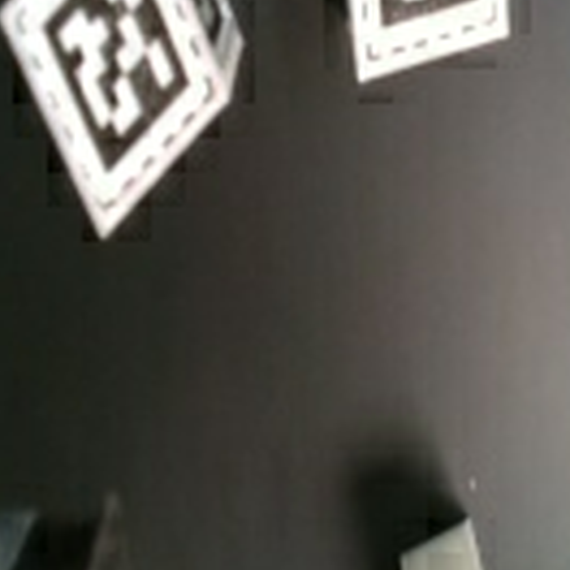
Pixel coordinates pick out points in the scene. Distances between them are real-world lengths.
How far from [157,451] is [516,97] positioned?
0.348 feet

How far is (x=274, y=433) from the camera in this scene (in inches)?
7.29

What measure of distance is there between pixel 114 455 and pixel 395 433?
0.242 feet

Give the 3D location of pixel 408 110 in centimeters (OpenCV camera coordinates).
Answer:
(3.0, -2.4, 16.5)

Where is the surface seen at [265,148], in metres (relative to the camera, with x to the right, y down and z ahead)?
(-0.005, -0.019, 0.168)

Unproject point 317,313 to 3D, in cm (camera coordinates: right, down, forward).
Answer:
(0.8, 0.4, 17.7)

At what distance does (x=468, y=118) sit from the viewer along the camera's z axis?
0.541ft

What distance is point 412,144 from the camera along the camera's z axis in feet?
0.548

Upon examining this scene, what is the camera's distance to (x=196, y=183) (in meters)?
0.171

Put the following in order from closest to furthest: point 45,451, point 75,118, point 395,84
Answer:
point 75,118, point 395,84, point 45,451

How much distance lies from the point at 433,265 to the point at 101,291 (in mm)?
84

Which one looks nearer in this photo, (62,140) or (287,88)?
(62,140)

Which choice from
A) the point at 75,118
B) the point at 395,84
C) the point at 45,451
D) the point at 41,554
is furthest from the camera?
the point at 45,451

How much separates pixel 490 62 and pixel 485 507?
71 millimetres

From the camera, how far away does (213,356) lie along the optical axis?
181 mm

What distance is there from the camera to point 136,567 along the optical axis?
19.5 cm

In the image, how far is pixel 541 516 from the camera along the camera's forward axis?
189 mm

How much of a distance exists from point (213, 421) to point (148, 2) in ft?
0.240

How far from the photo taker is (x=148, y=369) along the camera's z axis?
7.16 inches

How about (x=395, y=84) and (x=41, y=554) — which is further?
(x=395, y=84)

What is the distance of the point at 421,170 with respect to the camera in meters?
0.168

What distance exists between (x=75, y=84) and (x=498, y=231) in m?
0.102

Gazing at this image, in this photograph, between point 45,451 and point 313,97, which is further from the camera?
point 45,451
